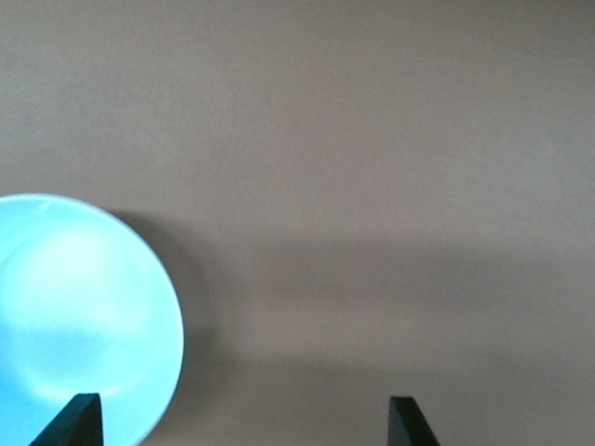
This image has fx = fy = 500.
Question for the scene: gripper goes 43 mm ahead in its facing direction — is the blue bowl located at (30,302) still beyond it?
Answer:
yes
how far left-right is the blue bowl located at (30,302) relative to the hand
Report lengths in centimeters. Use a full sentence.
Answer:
The side-to-side move that centers the gripper on the blue bowl located at (30,302) is 11 cm to the left.
